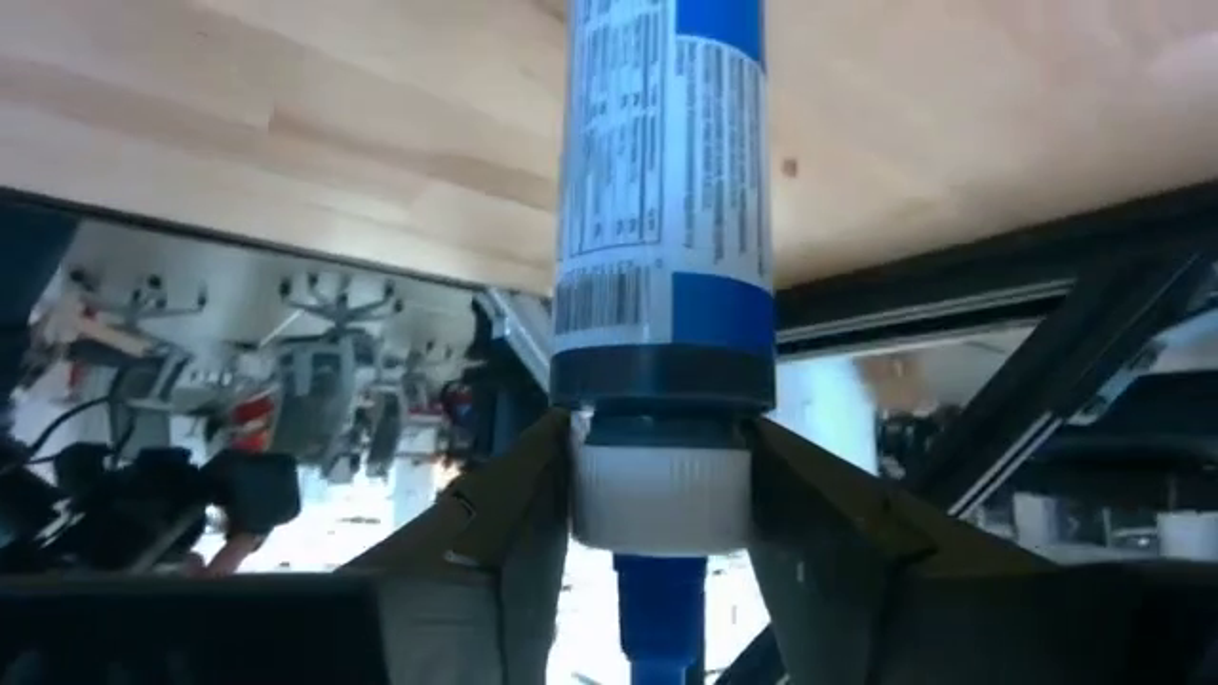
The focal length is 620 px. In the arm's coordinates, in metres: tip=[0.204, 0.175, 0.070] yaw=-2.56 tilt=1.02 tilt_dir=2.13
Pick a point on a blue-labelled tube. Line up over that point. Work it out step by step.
Blue-labelled tube: pixel (665, 172)
Where the gripper would land: (673, 82)
Offset right in the image ≈ -0.004 m
Offset up in the image ≈ 0.027 m, ignoring height (the point only appears below the landing spot because of the viewpoint)
Image right, in the arm's axes = (cos(yaw), sin(yaw)) = (cos(-2.56), sin(-2.56)) = (-0.836, -0.549)
Image up, in the arm's axes = (-sin(yaw), cos(yaw)) = (0.549, -0.836)
Move = offset right × image right + offset up × image up = -0.004 × (-0.836, -0.549) + 0.027 × (0.549, -0.836) = (0.018, -0.020) m
Target = tip + move = (0.204, 0.175) + (0.018, -0.020) = (0.222, 0.155) m
Length of the move = √(0.018² + (-0.020)²) = 0.027 m
Already lined up (within 0.02 m)? 0.027 ≥ 0.02, so no
